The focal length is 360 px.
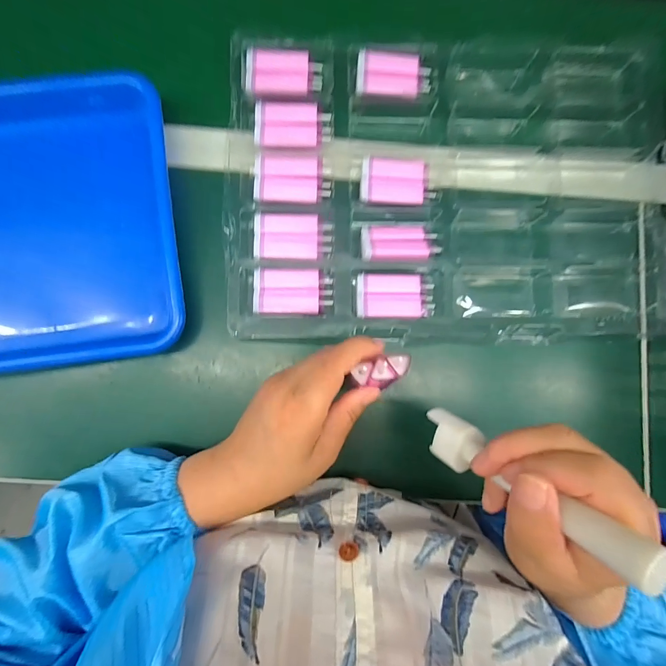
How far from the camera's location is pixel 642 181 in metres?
0.36

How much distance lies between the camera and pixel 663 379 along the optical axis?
14.33 inches

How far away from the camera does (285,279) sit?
1.050ft

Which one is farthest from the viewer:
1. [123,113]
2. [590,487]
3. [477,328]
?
[123,113]

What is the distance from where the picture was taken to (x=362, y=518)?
25.7 centimetres

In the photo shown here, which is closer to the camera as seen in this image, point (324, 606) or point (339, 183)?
point (324, 606)

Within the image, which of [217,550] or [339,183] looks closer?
[217,550]

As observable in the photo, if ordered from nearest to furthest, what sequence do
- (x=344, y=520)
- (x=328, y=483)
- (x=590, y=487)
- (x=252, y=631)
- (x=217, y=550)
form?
(x=590, y=487), (x=252, y=631), (x=217, y=550), (x=344, y=520), (x=328, y=483)

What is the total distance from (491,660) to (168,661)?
0.494 ft

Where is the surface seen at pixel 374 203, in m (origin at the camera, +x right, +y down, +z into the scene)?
(0.038, -0.120, 0.332)

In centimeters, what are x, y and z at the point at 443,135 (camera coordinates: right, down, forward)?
(11.3, -20.2, 36.4)

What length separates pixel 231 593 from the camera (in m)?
0.20

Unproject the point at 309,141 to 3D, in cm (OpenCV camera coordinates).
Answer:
(-2.2, -18.0, 33.5)

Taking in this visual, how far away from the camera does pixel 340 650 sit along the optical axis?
0.615 feet

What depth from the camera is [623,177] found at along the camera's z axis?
363 mm

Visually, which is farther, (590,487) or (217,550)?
(217,550)

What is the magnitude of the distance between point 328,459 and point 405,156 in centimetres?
27.8

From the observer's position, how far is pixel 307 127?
337 mm

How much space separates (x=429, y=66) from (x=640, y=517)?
1.282 feet

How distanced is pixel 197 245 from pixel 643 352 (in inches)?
17.53

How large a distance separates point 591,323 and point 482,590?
0.26 m

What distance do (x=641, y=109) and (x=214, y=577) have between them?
548mm

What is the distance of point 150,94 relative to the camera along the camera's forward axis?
1.040 feet
